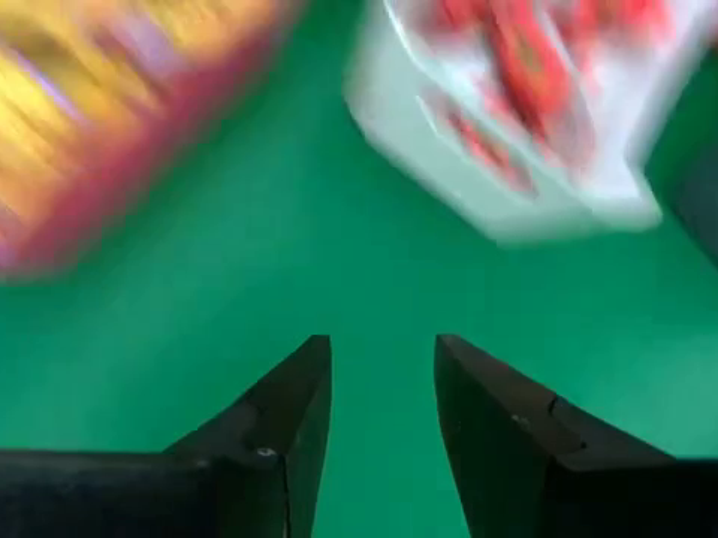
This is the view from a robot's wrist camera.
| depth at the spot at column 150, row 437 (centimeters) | 20.3 |
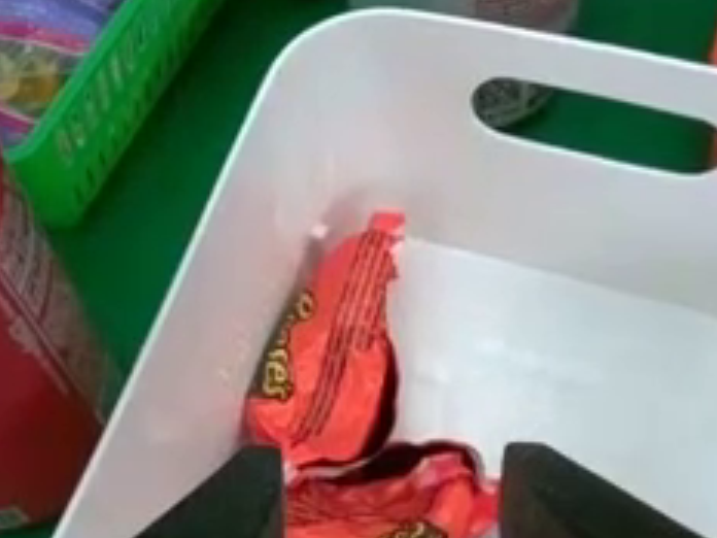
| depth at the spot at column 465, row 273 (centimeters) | 28.0 |
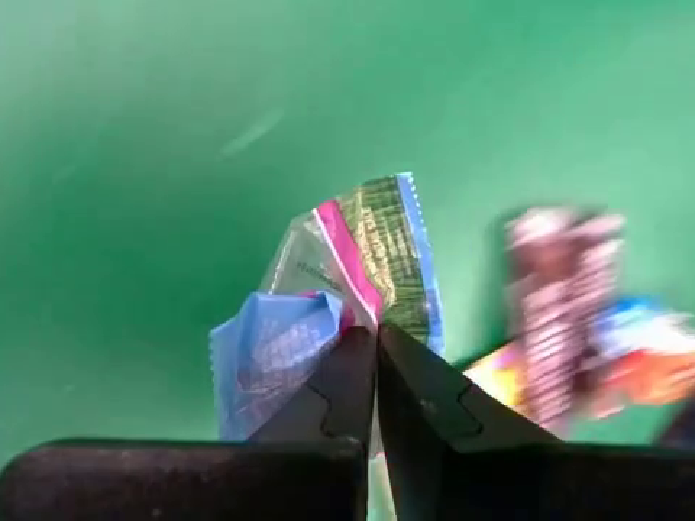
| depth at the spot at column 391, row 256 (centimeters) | 11.4 |
